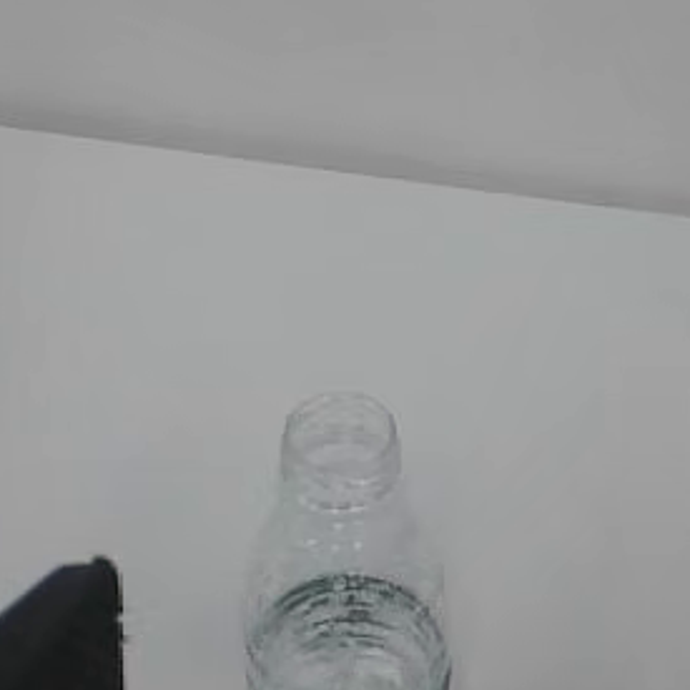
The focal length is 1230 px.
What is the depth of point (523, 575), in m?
0.485
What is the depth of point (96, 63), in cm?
67.5
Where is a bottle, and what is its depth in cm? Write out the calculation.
Location: (347, 651)
Endpoints: (246, 637), (438, 619)
Size in the image = √((438 − 246)² + (637 − 619)²) = 193 px
True size ≈ 5.3 cm
Distance = focal length × true size / size in the image = 1230 × 5.3 / 193 = 33.8 cm
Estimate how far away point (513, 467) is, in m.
0.526
